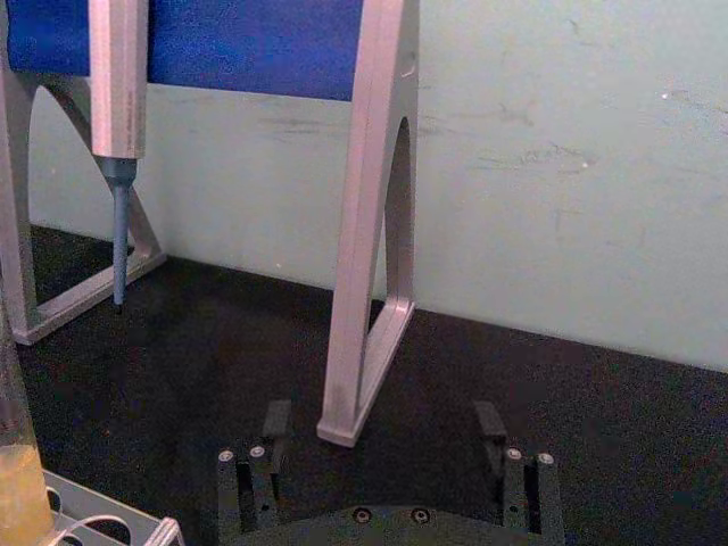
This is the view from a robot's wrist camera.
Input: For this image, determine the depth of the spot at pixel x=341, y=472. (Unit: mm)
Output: About 273 millimetres.
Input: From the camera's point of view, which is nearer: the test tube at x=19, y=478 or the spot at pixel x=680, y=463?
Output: The test tube at x=19, y=478 is in front.
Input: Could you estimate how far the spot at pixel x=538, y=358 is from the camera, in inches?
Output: Maybe 14.5 inches.
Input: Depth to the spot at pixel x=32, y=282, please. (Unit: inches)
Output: I'd say 14.0 inches.
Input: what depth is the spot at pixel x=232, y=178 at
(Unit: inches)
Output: I'd estimate 17.4 inches.
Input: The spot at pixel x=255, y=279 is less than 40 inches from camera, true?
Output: Yes
